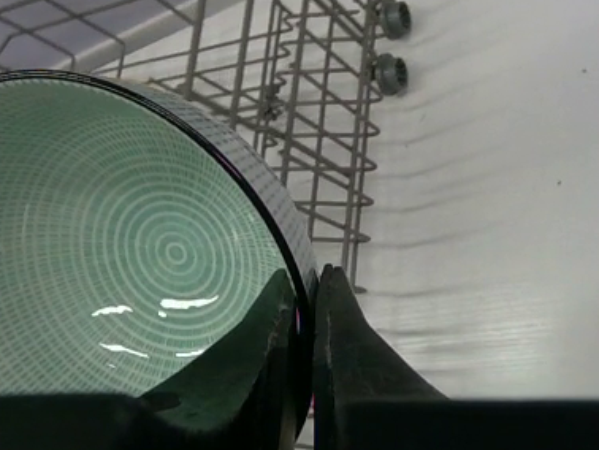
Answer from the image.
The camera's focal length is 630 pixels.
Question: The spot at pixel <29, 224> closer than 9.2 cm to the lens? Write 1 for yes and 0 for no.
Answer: 0

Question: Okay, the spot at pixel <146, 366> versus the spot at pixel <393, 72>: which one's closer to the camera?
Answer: The spot at pixel <146, 366>.

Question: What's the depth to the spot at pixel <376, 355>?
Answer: 9.2 cm.

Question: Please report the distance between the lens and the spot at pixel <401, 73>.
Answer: 50.9 cm.

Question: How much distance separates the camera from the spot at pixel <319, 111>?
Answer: 54.1 cm.

